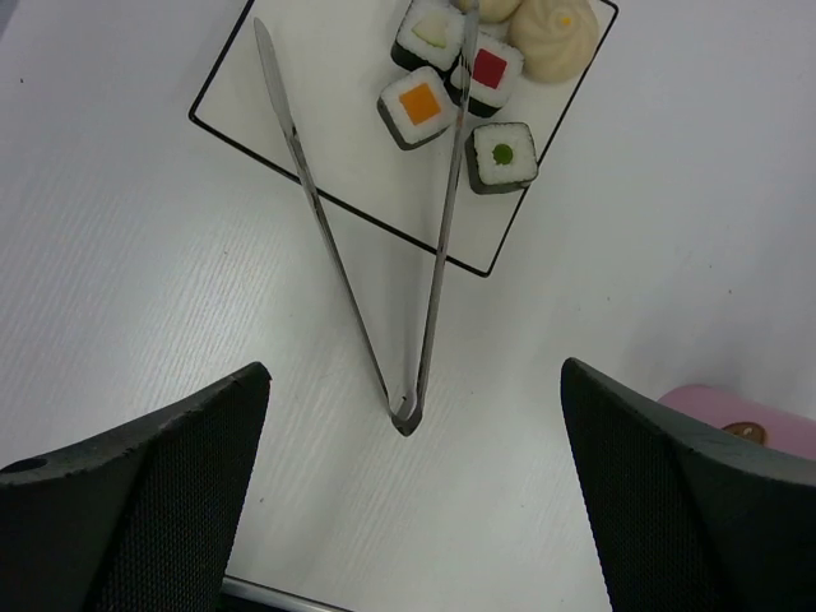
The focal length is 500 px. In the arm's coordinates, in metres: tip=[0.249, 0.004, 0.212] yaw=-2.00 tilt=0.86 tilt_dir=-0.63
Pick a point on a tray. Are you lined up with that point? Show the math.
Tray: pixel (333, 43)
Going straight down, the gripper lands at: (348, 323)
Offset right in the image ~ -0.009 m
Offset up in the image ~ 0.187 m
Image right, in the arm's axes = (cos(yaw), sin(yaw)) = (cos(-2.00), sin(-2.00)) = (-0.416, -0.909)
Image up, in the arm's axes = (-sin(yaw), cos(yaw)) = (0.909, -0.416)
Move = offset right * image right + offset up * image up = -0.009 * (-0.416, -0.909) + 0.187 * (0.909, -0.416) = (0.174, -0.070) m
Goal = tip + move = (0.249, 0.004) + (0.174, -0.070) = (0.423, -0.066) m
Distance to move = sqrt(0.174**2 + (-0.070)**2) = 0.188 m
Lined up (within 0.02 m)? 0.188 >= 0.02, so no
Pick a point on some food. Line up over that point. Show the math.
Food: pixel (556, 35)
Going straight down, the gripper lands at: (348, 323)
Offset right in the image ~ 0.135 m
Offset up in the image ~ 0.192 m
Image right, in the arm's axes = (cos(yaw), sin(yaw)) = (cos(-2.00), sin(-2.00)) = (-0.416, -0.909)
Image up, in the arm's axes = (-sin(yaw), cos(yaw)) = (0.909, -0.416)
Move = offset right * image right + offset up * image up = 0.135 * (-0.416, -0.909) + 0.192 * (0.909, -0.416) = (0.118, -0.203) m
Goal = tip + move = (0.249, 0.004) + (0.118, -0.203) = (0.367, -0.199) m
Distance to move = sqrt(0.118**2 + (-0.203)**2) = 0.235 m
Lined up before moving (within 0.02 m)? 0.235 >= 0.02, so no
